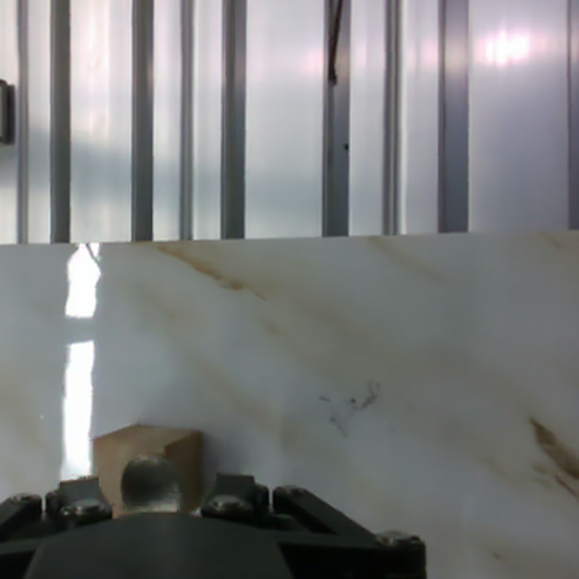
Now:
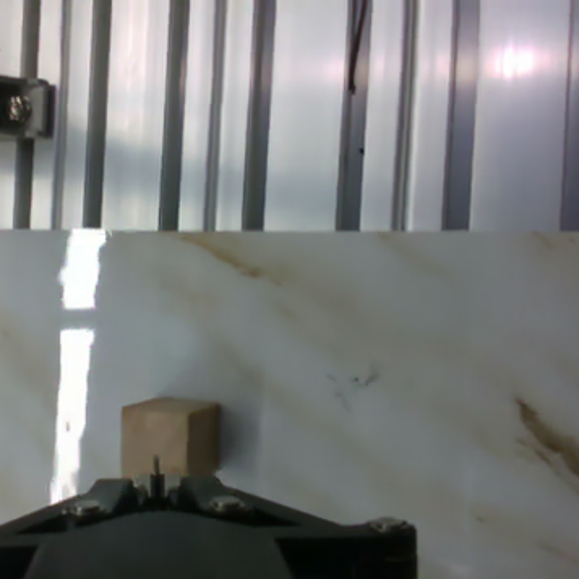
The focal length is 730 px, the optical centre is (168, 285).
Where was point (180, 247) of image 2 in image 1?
[156, 259]
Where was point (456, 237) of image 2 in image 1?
[455, 240]
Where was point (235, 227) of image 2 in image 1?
[214, 236]
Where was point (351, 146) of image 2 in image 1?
[334, 143]
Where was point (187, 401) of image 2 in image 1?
[166, 429]
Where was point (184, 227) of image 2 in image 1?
[159, 237]
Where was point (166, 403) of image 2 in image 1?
[143, 431]
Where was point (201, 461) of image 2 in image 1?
[182, 497]
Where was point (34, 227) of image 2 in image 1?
[0, 242]
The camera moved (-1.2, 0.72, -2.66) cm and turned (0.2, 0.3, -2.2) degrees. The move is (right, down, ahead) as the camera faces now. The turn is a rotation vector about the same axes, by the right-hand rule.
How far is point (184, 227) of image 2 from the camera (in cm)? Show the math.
Match in image 1: (159, 237)
Lens distortion: small
Corrected for the turn = (159, 237) rotated by (-0.2, -0.3, 2.2) degrees = (157, 239)
Shift in x = 157 - 184 = -27 px
Pixels from centre = 157 - 168 = -11 px
Depth = (focal length × move right - pixels from centre × move ahead) / shift = (730 × (-1.2) - (-11) × (-2.66)) / (-27) = (-876 - 29.26) / (-27) = -905.26 / (-27) = 33.5 cm
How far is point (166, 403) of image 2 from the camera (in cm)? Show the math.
Match in image 1: (143, 431)
Lens distortion: small
Corrected for the turn = (143, 431) rotated by (-0.2, -0.3, 2.2) degrees = (134, 433)
Shift in x = 134 - 166 = -32 px
Pixels from centre = 134 - 168 = -34 px
Depth = (focal length × move right - pixels from centre × move ahead) / shift = (730 × (-1.2) - (-34) × (-2.66)) / (-32) = (-876 - 90.44) / (-32) = -966.44 / (-32) = 30.2 cm
